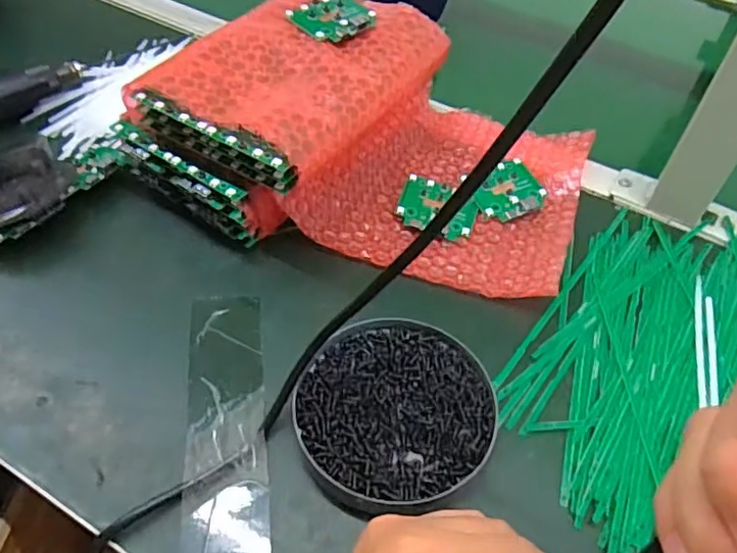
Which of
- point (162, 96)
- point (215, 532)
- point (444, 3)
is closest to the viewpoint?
point (215, 532)

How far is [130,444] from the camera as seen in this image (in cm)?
33.7

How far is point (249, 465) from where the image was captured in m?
0.326

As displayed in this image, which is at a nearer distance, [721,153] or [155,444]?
[155,444]

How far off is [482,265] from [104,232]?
275 millimetres

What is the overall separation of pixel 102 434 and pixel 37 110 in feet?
1.054

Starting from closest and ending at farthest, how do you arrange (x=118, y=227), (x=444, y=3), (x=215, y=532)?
1. (x=215, y=532)
2. (x=118, y=227)
3. (x=444, y=3)

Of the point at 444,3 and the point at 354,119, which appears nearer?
the point at 354,119

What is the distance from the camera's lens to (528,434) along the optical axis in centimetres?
34.9

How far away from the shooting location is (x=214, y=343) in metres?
0.381

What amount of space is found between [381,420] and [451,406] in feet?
0.135

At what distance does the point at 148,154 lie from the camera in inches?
16.55

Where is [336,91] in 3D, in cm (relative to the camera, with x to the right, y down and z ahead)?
(-2.1, -12.4, 40.3)

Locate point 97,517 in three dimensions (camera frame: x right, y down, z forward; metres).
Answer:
(-0.138, 0.123, 0.306)

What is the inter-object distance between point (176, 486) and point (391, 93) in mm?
289

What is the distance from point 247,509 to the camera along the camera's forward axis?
31.3 centimetres

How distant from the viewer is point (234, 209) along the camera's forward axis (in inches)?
16.01

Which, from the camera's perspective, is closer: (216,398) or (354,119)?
(216,398)

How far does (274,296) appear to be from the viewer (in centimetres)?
40.5

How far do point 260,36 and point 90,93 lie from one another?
0.199m

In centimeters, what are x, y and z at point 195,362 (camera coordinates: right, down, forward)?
(-10.7, 5.3, 37.2)

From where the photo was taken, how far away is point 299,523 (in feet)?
1.022

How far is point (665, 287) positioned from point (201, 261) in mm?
330
